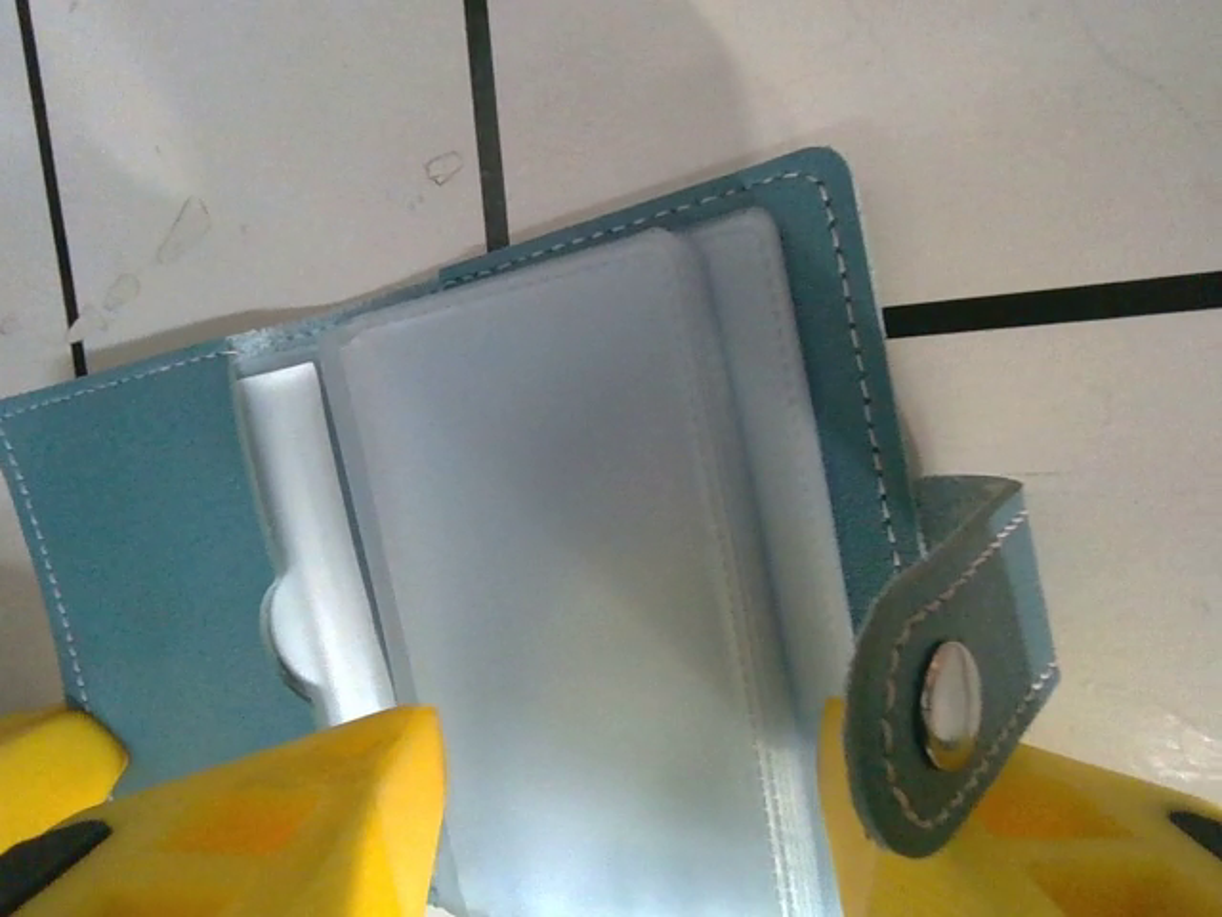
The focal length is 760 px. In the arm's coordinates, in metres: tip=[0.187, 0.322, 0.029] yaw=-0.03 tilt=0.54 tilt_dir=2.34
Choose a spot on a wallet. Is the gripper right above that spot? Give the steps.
Wallet: at (569, 491)
Spot straight below the gripper: (653, 716)
Error right in the picture ≈ -0.011 m
Error up in the picture ≈ 0.031 m
Picture right, in the arm's axes = (cos(yaw), sin(yaw)) = (cos(-0.03), sin(-0.03)) = (1.000, -0.030)
Picture up, in the arm's axes = (-sin(yaw), cos(yaw)) = (0.030, 1.000)
Move = error right * picture right + error up * picture up = -0.011 * (1.000, -0.030) + 0.031 * (0.030, 1.000) = (-0.010, 0.031) m
Target = tip + move = (0.187, 0.322) + (-0.010, 0.031) = (0.177, 0.353) m
Distance to move = sqrt((-0.010)^2 + 0.031^2) = 0.033 m
Lined up (within 0.02 m)? 0.033 >= 0.02, so no
